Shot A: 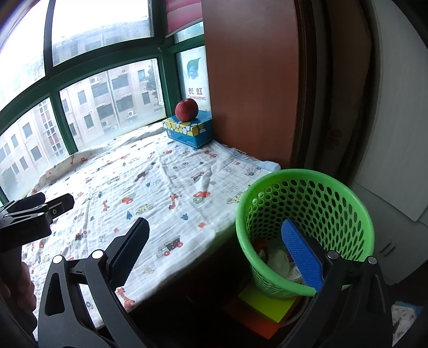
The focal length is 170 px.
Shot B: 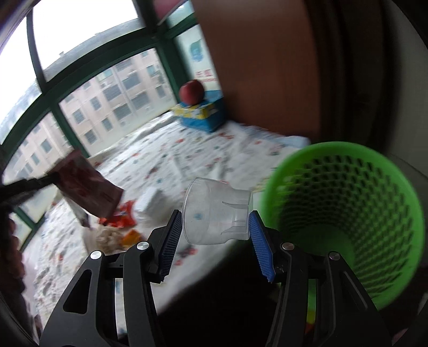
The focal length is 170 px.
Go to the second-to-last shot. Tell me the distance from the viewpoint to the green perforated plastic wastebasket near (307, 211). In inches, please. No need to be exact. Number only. 14
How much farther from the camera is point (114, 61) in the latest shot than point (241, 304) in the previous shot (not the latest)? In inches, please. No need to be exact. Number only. 6
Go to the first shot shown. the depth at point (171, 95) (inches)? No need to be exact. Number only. 33
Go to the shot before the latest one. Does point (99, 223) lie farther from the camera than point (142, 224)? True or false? true
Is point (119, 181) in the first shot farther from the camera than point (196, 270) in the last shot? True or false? true
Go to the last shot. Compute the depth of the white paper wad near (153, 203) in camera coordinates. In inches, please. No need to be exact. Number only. 12
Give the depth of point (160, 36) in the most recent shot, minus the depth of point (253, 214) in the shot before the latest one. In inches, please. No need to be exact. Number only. 10
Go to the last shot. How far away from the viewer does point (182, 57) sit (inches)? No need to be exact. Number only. 27
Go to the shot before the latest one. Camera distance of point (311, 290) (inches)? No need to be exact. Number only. 5
